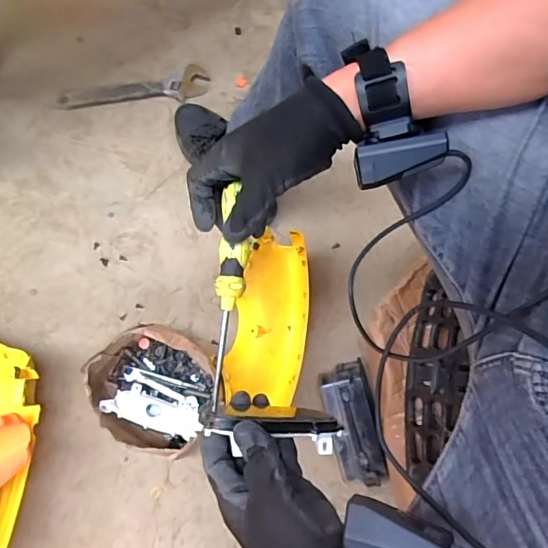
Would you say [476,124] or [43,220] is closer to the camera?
[476,124]

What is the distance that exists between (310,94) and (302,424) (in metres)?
0.264

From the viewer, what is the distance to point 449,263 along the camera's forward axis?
416 mm

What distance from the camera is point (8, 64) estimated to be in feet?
3.048

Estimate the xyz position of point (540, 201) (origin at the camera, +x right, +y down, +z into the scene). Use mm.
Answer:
(210, -57, 354)

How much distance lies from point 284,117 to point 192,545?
0.680 metres

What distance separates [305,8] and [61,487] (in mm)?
779

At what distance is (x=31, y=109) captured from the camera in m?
0.912

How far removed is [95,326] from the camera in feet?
2.635

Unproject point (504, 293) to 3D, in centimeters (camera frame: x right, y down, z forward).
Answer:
(18.9, 1.6, 36.9)

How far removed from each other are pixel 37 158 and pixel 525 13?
2.856ft

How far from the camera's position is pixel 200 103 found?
90.5 cm

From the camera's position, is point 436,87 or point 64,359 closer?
point 436,87

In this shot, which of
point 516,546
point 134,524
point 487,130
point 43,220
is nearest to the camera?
point 516,546

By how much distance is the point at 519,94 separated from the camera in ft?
1.078

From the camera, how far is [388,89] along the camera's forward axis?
1.057 feet

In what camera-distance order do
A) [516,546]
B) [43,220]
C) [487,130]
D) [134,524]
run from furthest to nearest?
[43,220] → [134,524] → [487,130] → [516,546]

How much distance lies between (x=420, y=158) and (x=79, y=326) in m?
0.674

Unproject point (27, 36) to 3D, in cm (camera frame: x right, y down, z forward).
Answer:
(-50.8, -48.9, 92.5)

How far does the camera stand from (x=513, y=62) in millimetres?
312

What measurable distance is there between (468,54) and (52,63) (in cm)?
90.0

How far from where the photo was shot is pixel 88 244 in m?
0.842

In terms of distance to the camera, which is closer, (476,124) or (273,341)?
(476,124)
